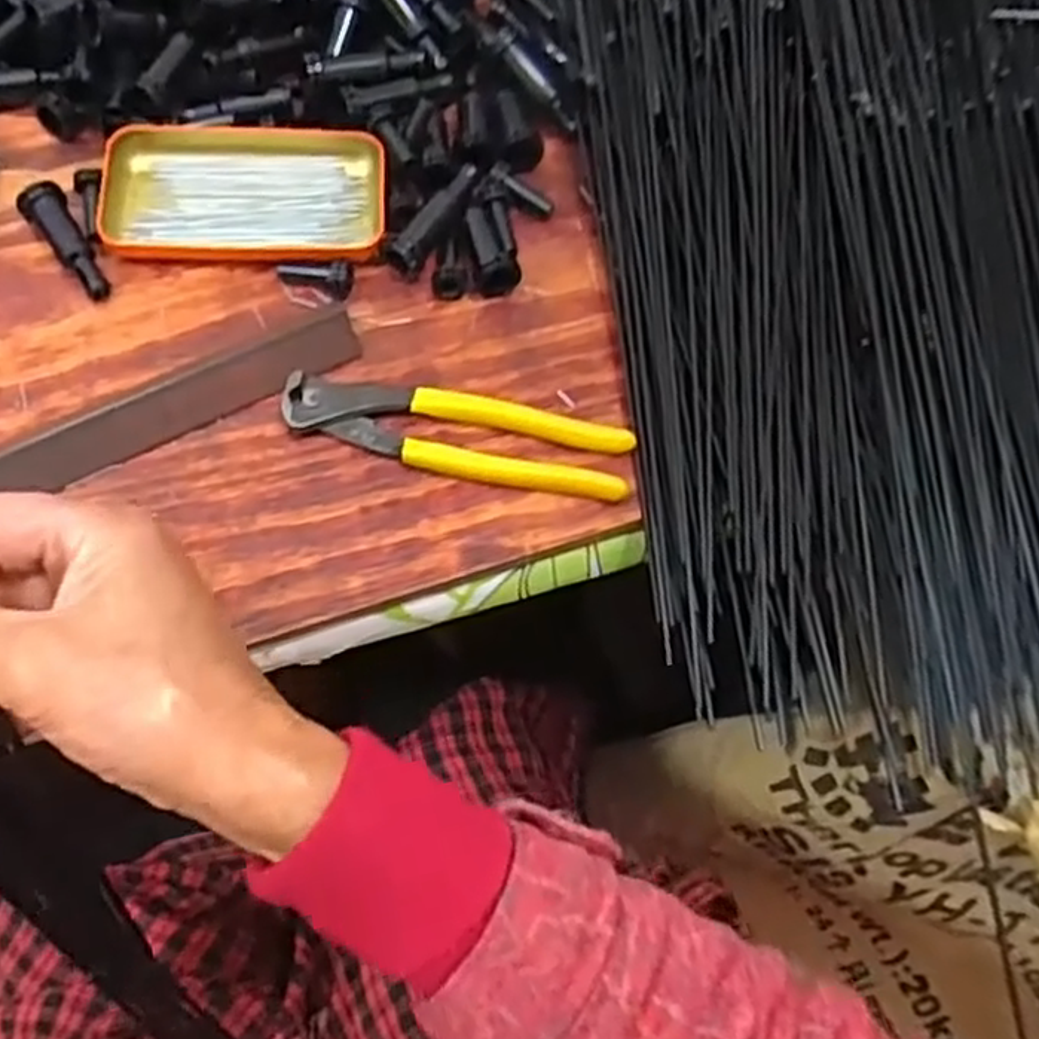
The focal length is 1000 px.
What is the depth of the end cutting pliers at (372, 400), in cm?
47.7
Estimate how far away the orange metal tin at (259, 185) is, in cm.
52.4
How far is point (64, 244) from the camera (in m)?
0.498
